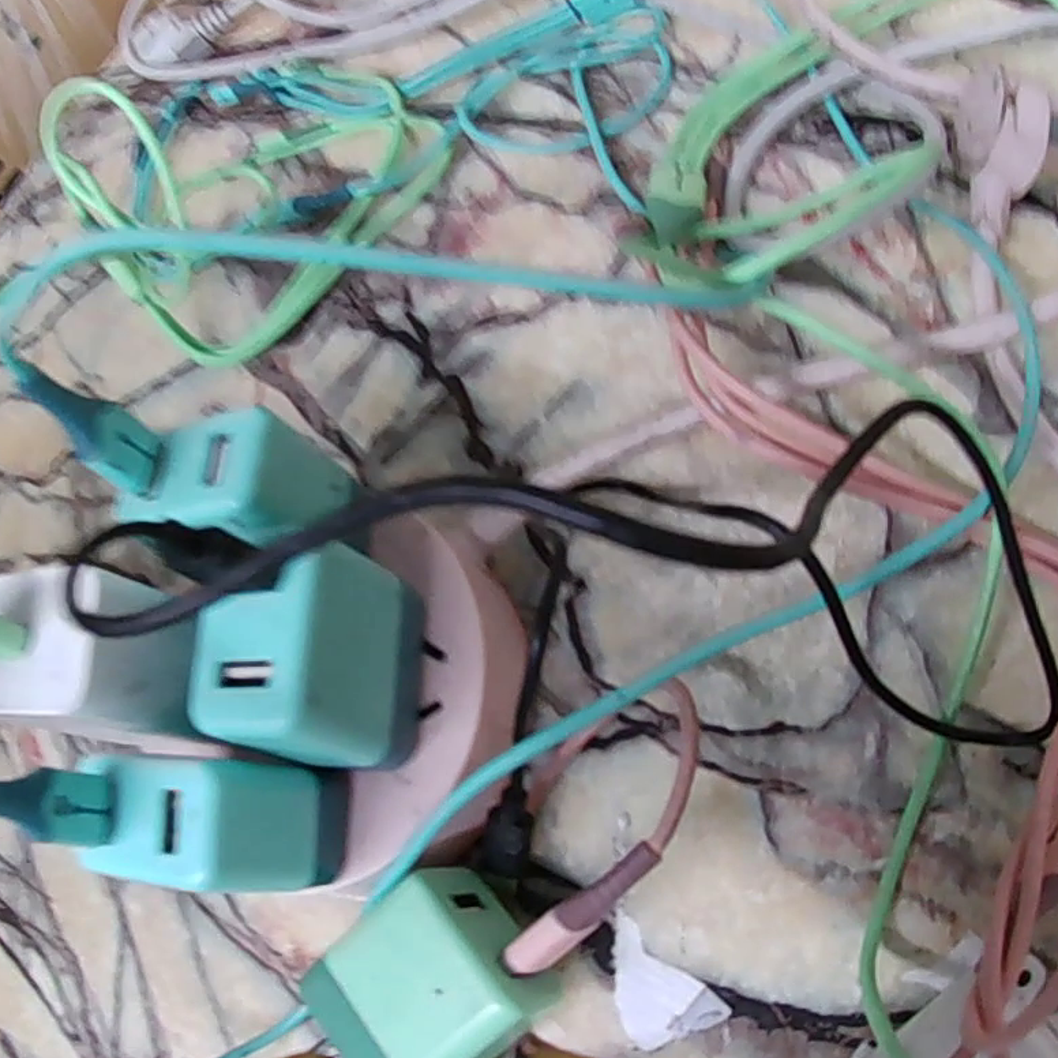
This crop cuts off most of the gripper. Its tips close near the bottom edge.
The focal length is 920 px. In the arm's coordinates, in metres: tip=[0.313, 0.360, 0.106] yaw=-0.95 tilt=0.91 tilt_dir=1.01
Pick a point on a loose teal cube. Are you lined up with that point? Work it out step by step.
Loose teal cube: pixel (421, 990)
Spot straight below the gripper: (670, 941)
Gap right in the image ≈ -0.044 m
Gap up in the image ≈ -0.008 m
Image right, in the arm's axes = (cos(yaw), sin(yaw)) = (cos(-0.95), sin(-0.95)) = (0.582, -0.813)
Image up, in the arm's axes = (-sin(yaw), cos(yaw)) = (0.813, 0.582)
Move = gap right × image right + gap up × image up = -0.044 × (0.582, -0.813) + (-0.008) × (0.813, 0.582) = (-0.032, 0.031) m
Goal = tip + move = (0.313, 0.360) + (-0.032, 0.031) = (0.281, 0.391) m
Length of the move = √((-0.032)² + 0.031²) = 0.045 m
Lined up (within 0.02 m)? 0.045 ≥ 0.02, so no
